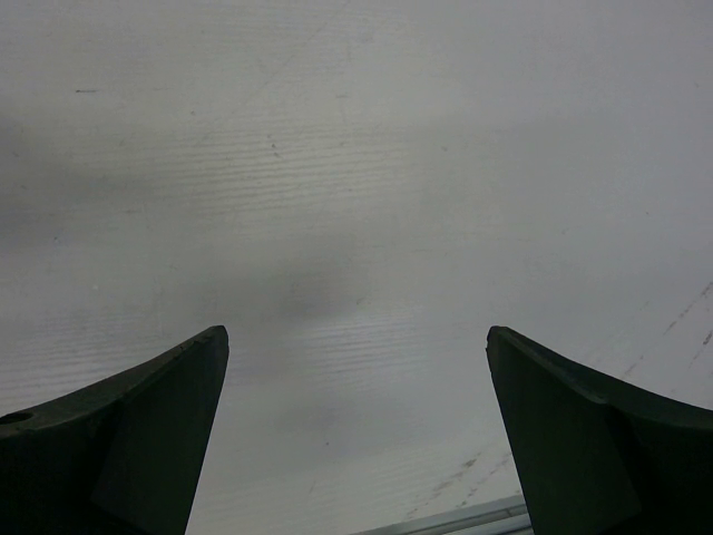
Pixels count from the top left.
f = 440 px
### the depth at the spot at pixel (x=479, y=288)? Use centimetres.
about 26.8 cm

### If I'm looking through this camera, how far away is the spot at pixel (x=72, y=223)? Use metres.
about 0.219 m

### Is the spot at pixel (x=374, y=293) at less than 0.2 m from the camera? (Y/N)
N

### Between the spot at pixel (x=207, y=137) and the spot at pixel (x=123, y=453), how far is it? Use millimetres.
about 183 mm

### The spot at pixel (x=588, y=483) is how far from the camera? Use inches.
about 3.4 in

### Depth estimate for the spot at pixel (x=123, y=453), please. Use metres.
about 0.082 m

